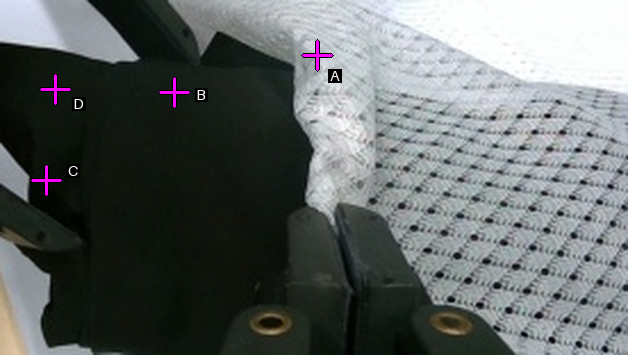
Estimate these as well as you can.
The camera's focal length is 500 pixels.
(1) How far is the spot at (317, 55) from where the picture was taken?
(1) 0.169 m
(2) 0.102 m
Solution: (1)
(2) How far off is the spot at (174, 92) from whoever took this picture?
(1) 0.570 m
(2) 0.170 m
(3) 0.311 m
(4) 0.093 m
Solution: (2)
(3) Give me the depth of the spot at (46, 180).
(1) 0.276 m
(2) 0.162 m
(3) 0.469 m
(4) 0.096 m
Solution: (2)
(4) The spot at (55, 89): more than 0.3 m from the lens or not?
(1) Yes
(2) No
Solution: (2)
